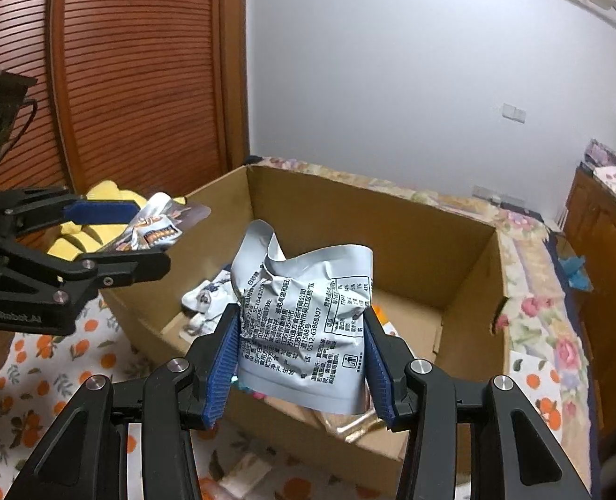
Judging by eye, the spot at pixel <144, 305> is 25 cm from the camera.
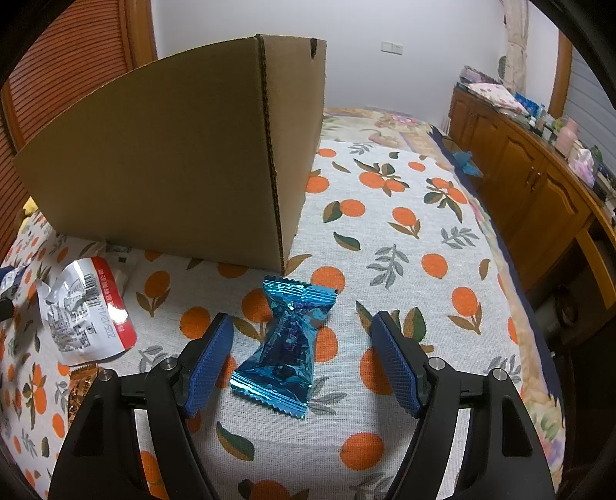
Judging by eye, the spot at pixel <398, 82> is 141 cm from the camera.
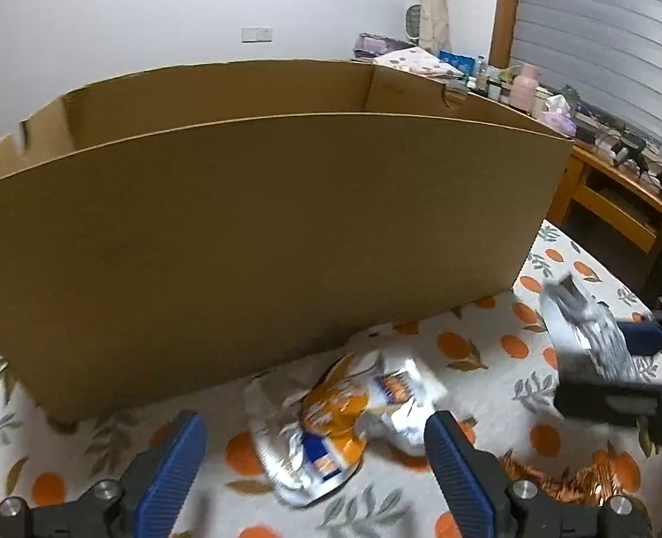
Judging by eye, the spot at pixel <153, 56> is 145 cm from the camera.
